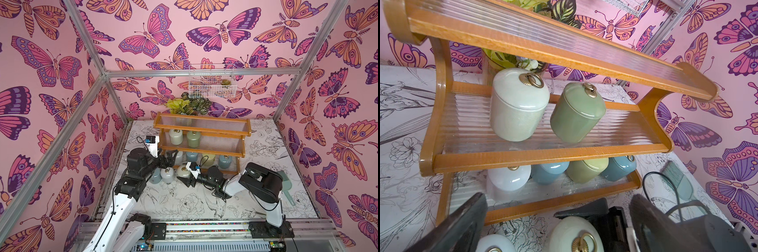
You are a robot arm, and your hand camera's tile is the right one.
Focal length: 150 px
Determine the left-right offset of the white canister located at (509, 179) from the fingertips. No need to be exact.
3 inches left, more or less.
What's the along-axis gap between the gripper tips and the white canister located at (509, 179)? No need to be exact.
The white canister located at (509, 179) is 4 inches ahead.
